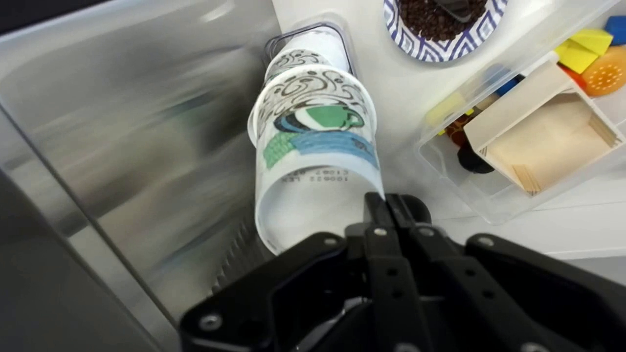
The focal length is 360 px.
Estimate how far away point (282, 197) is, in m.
0.173
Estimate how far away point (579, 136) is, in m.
0.503
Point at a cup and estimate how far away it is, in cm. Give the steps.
Position in the image: (314, 114)
Edge pixels: (257, 163), (375, 151)
Apparent size = √((375 − 257)² + (163 − 151)²) = 119 px
Real size ≈ 6.3 cm
Distance from the camera = focal length × real size ÷ apparent size = 360 × 6.3 ÷ 119 = 19.1 cm
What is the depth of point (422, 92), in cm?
55.6
